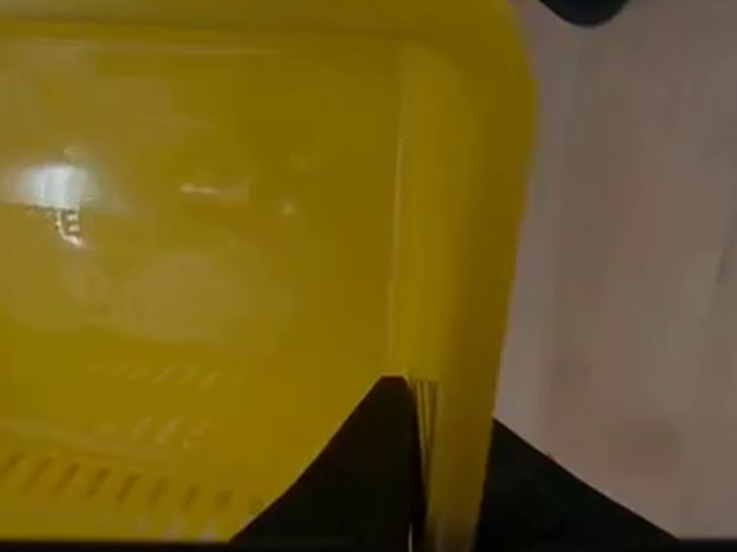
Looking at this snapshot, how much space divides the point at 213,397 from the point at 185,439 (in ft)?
0.044

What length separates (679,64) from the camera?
191mm

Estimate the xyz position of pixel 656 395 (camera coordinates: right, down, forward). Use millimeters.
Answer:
(94, 39, 222)

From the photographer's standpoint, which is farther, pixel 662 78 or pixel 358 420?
pixel 662 78

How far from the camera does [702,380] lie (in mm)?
222

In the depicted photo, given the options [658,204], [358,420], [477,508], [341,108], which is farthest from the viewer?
[658,204]

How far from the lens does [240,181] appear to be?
0.565 feet

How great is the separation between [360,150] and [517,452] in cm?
10.4

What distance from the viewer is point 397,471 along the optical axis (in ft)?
0.240

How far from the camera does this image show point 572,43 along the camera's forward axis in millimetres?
187

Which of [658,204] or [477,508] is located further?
[658,204]

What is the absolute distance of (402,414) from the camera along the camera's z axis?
0.294 feet

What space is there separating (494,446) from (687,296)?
0.159 metres

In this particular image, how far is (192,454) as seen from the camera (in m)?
0.180

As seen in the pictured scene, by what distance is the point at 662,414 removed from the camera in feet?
0.735

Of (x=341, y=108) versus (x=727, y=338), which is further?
(x=727, y=338)

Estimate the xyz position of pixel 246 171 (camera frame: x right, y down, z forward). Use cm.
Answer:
(-3.1, -2.6, 17.1)

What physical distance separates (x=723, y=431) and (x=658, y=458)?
2.3cm

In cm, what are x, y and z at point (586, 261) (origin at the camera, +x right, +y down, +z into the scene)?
(6.5, -0.4, 20.6)

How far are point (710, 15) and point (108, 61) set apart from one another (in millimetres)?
159

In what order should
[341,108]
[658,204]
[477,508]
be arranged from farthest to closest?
[658,204] > [341,108] > [477,508]

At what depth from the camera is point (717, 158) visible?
0.200 m

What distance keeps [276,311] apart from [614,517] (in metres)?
0.127
